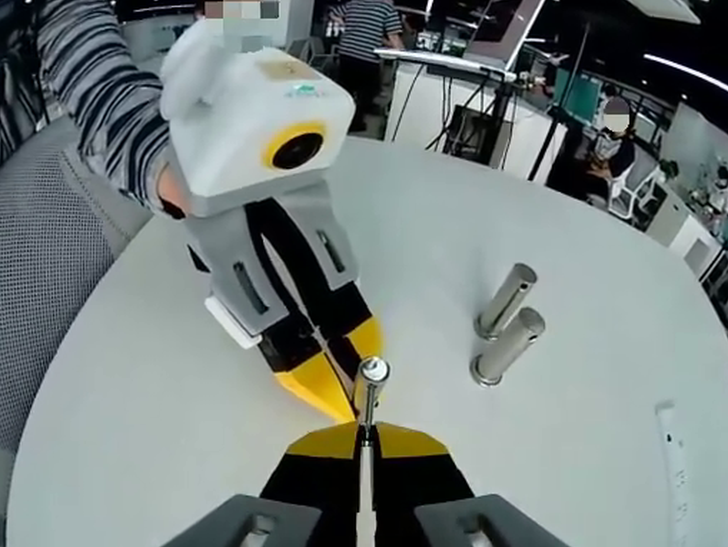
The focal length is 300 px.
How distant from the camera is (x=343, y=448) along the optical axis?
8.5 cm

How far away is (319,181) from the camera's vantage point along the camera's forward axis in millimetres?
169

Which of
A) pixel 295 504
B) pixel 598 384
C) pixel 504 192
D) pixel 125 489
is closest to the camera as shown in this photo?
pixel 295 504

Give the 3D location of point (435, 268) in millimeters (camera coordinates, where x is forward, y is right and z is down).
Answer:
(276, 66, -5)

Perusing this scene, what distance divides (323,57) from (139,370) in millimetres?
4515

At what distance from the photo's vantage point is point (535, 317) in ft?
0.520

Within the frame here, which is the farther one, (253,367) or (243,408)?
(253,367)

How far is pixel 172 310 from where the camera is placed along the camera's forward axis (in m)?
0.200

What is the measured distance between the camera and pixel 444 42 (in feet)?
9.905

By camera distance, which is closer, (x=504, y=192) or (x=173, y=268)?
(x=173, y=268)

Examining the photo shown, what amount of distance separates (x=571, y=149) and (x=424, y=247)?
2271mm

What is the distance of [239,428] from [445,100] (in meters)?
1.965

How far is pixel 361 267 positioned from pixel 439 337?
3.53 inches

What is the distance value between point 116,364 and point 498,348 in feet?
0.873

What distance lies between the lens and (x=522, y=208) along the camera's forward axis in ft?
1.335

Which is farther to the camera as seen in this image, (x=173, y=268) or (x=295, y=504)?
(x=173, y=268)

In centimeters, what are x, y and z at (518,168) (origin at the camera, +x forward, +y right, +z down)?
(178.1, 104.4, -72.0)

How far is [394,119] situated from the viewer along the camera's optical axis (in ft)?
6.101

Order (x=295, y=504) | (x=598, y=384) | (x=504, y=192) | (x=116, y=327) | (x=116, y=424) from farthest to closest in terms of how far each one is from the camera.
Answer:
1. (x=504, y=192)
2. (x=598, y=384)
3. (x=116, y=327)
4. (x=116, y=424)
5. (x=295, y=504)

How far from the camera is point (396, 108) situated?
1796mm

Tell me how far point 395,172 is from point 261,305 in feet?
1.090

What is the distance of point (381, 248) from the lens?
28.4cm

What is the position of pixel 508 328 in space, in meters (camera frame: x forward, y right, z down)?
(0.171, 0.090, 0.033)
